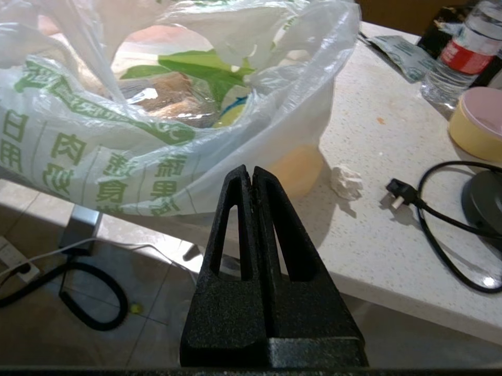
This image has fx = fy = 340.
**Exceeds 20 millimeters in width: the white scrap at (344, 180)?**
yes

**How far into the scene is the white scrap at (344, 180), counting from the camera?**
roughly 42 centimeters

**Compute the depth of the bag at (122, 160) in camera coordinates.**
roughly 31 centimeters

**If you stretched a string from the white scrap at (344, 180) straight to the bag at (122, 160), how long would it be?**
roughly 27 centimeters

